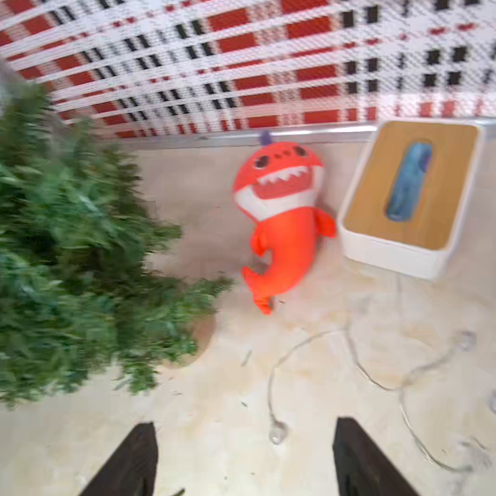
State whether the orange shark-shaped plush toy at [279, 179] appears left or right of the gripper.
Right.
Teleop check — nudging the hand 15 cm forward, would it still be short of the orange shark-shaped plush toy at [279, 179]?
Yes.
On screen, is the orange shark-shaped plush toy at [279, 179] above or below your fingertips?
Above.
